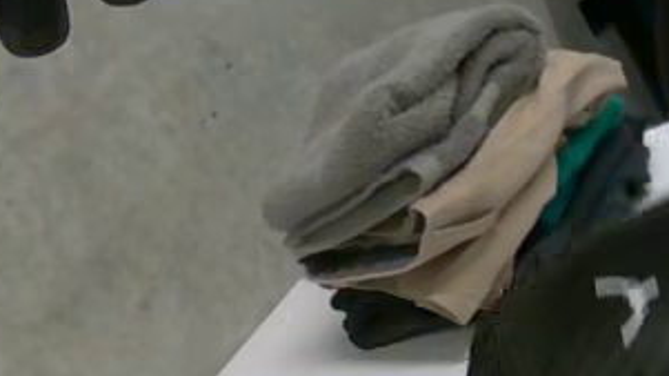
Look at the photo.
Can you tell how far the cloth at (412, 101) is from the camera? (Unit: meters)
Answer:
About 0.56 m.
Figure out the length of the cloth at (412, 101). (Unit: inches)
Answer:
About 9 in.
